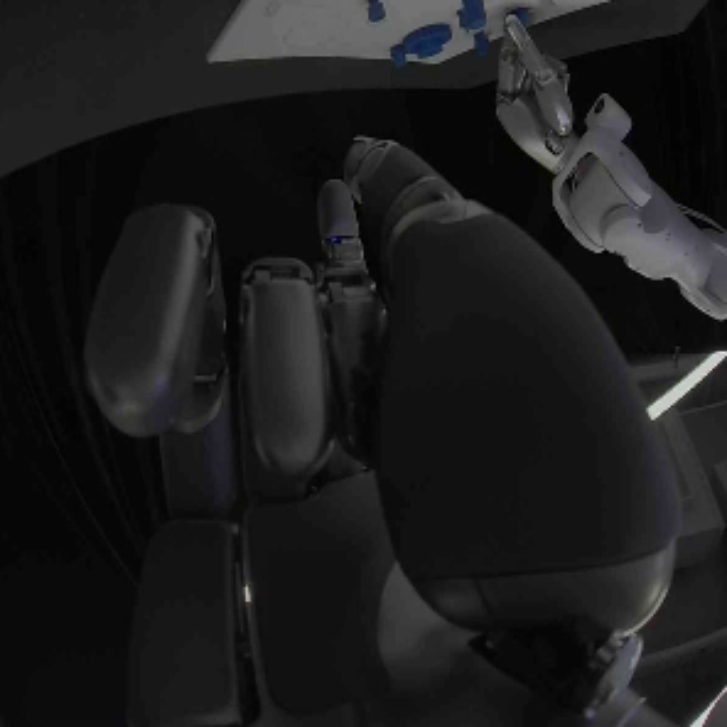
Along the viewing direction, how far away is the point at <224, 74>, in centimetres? 27.5
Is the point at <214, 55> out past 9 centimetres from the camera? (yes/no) yes
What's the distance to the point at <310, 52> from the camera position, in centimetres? 28.0
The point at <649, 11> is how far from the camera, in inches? 9.3
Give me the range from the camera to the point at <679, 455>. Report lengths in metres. 1.586
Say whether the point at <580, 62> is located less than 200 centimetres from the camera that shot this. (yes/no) yes
